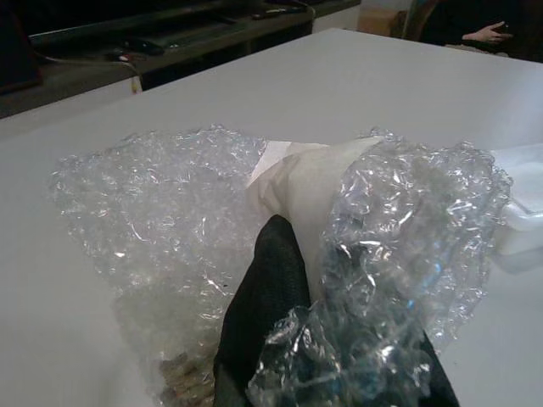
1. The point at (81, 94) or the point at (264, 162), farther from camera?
the point at (81, 94)
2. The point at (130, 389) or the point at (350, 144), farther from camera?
the point at (130, 389)
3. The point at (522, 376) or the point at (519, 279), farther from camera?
the point at (519, 279)
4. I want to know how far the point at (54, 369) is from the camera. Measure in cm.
21.3 centimetres
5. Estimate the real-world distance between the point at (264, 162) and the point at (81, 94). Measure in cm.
91.8 centimetres
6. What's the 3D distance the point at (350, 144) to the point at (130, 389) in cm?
19.3 centimetres
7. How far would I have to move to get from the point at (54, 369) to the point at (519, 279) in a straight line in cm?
33.6 centimetres
